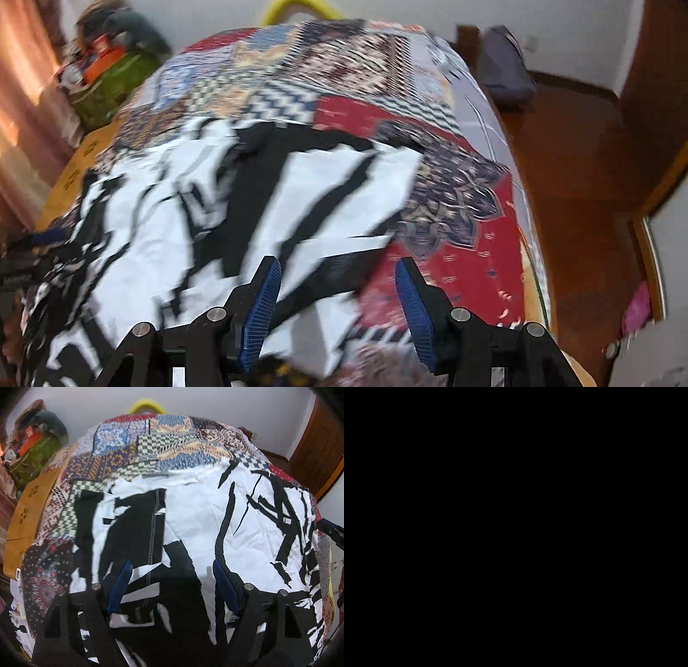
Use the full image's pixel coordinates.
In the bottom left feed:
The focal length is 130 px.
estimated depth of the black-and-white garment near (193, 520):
0.169 m
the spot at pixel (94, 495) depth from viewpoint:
0.181 m
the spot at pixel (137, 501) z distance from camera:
0.182 m
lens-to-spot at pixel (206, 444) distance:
0.281 m
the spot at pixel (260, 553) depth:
0.153 m
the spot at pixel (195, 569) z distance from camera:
0.143 m
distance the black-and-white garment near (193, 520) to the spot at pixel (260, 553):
0.108 m
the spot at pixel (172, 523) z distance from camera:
0.169 m
